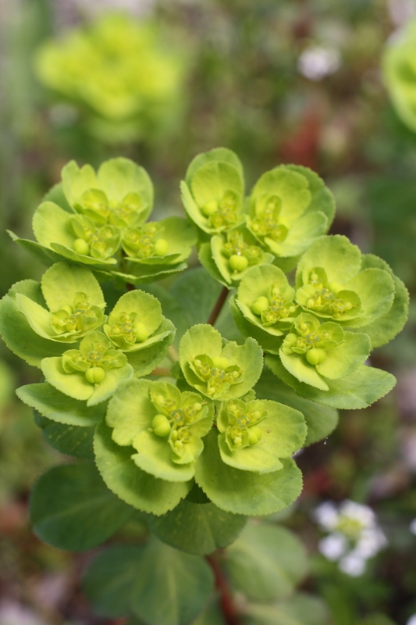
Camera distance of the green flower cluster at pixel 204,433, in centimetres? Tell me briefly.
Roughly 13.7 cm.

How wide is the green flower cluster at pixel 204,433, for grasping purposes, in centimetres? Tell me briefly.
Somewhere near 2.9 cm.

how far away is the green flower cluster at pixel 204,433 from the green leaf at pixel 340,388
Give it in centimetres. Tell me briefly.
Straight line: 2.2 cm.

